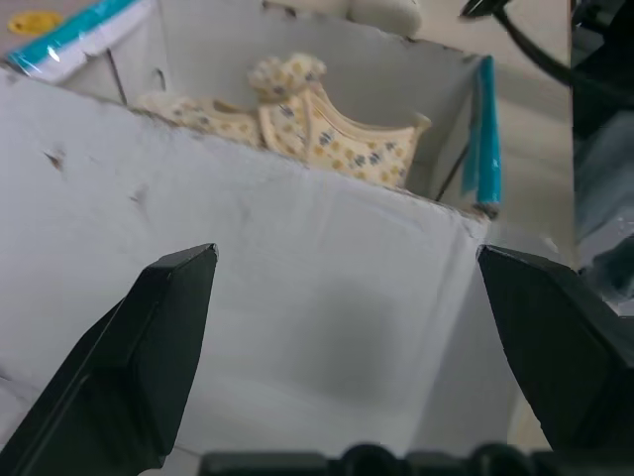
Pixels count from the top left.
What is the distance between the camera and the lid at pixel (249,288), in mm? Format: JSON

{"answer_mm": 129}

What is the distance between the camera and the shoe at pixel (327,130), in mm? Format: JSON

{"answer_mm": 192}

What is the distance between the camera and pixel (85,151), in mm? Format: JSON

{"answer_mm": 132}

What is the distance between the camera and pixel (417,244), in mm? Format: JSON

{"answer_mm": 123}

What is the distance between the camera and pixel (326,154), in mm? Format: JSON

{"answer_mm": 192}

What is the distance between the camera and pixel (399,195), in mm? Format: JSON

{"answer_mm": 123}

